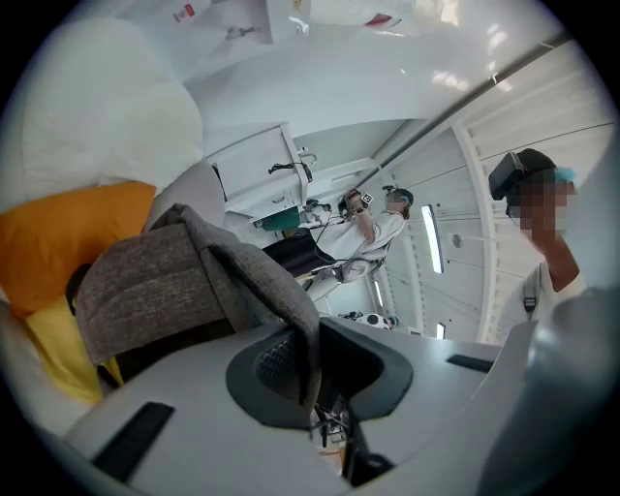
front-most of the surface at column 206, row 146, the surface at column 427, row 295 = the surface at column 206, row 146
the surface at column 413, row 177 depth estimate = 7.5 ft
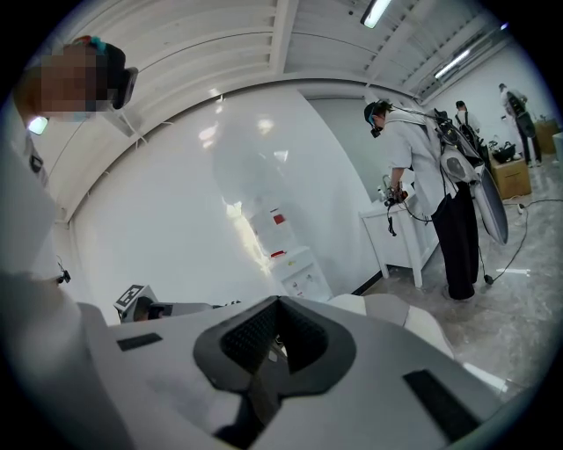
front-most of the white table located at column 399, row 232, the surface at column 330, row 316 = the surface at column 330, row 316
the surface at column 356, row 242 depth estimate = 4.0 ft
